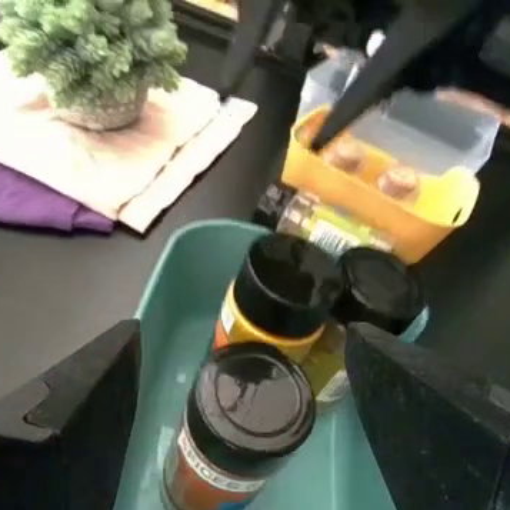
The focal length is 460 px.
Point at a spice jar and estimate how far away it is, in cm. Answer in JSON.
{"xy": [250, 406], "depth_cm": 16.3}
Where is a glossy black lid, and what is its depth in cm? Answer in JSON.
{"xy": [380, 300], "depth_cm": 20.8}
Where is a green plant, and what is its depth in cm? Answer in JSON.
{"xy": [105, 49], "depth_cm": 33.5}
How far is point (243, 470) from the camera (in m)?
0.163
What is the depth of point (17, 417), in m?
0.062
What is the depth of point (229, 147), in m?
0.465
